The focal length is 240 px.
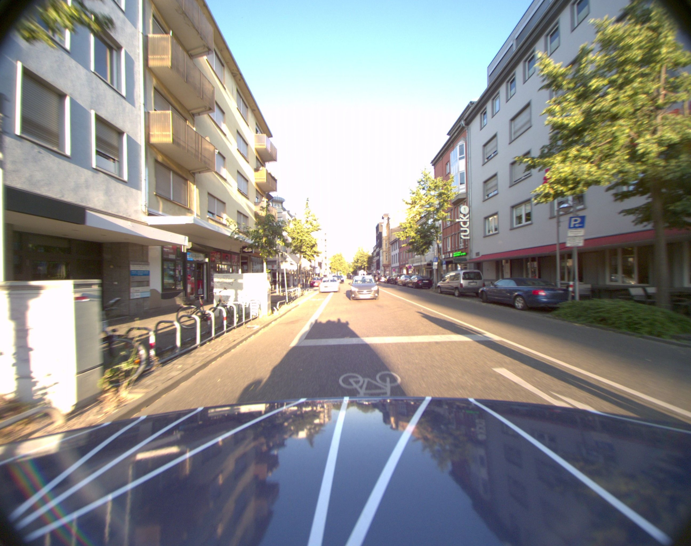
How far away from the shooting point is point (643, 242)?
27.9 feet

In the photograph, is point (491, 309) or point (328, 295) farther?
point (328, 295)

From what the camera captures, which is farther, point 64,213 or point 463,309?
point 463,309

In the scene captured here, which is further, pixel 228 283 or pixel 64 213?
pixel 228 283

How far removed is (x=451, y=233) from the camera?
27.2 meters

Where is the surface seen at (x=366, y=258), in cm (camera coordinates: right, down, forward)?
(632, -547, 7762)

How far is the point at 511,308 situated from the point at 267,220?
12270 mm

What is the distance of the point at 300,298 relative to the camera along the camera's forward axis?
1758cm

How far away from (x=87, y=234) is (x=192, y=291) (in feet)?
22.4

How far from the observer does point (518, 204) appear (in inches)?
653

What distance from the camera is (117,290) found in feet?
28.9

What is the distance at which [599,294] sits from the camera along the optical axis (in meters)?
11.3

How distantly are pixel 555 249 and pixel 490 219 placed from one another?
8282mm

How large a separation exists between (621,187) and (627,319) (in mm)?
3466

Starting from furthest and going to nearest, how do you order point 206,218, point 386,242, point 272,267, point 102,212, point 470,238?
1. point 386,242
2. point 272,267
3. point 470,238
4. point 206,218
5. point 102,212

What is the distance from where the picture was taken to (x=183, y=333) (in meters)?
6.96

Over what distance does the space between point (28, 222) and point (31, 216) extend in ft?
0.60

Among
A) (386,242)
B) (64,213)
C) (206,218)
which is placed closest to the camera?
(64,213)

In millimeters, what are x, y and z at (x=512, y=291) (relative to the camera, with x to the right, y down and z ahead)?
(7223, 677, 10603)

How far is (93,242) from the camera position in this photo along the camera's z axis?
25.5 feet

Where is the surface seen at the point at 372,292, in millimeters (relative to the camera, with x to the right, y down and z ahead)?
(1491, 1005, 14265)

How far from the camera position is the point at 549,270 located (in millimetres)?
14046

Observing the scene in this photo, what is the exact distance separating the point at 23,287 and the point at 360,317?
9.87 metres
